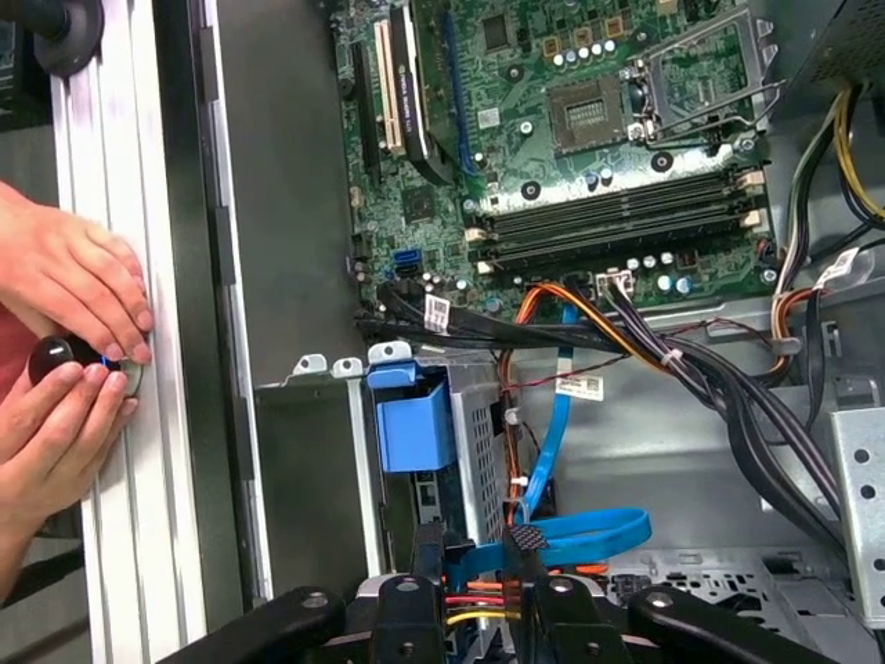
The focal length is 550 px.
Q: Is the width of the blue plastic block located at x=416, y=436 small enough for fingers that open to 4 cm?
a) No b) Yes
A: b
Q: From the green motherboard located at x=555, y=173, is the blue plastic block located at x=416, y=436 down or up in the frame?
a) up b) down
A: b
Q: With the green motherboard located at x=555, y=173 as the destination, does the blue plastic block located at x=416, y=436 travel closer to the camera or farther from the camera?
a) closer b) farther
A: b
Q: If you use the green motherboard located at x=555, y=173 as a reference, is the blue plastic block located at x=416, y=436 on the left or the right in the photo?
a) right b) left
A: b
